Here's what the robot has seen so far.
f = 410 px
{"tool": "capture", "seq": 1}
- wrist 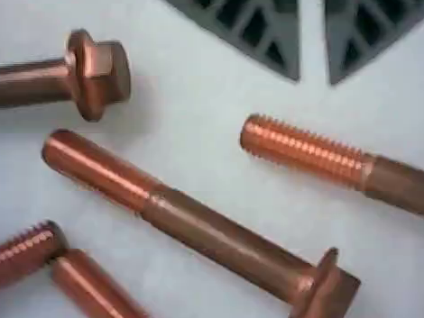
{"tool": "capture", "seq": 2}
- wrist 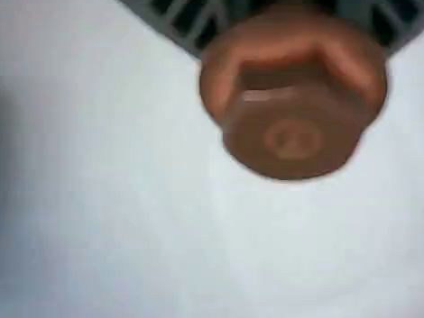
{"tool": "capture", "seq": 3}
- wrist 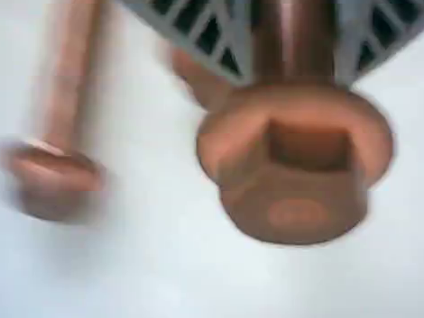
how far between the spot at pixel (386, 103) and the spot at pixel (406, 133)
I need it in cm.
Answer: 2.0
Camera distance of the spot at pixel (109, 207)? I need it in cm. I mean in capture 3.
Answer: 17.5
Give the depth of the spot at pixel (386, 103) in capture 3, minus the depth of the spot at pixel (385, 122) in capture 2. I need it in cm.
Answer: -3.9
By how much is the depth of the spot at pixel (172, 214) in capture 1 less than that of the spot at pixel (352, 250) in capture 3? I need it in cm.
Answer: 3.5
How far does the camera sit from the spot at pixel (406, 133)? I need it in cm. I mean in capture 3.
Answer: 19.8
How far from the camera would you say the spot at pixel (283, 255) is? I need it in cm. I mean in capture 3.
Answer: 20.6
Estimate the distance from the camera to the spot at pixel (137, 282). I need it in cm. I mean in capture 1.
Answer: 20.9
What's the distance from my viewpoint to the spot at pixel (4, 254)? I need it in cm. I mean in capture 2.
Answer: 23.0
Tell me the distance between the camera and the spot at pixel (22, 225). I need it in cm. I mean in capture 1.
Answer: 19.6
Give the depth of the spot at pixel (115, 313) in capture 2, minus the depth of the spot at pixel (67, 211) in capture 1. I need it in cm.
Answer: 4.5
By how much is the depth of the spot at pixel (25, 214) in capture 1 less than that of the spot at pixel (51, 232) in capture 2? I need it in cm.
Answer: 3.4
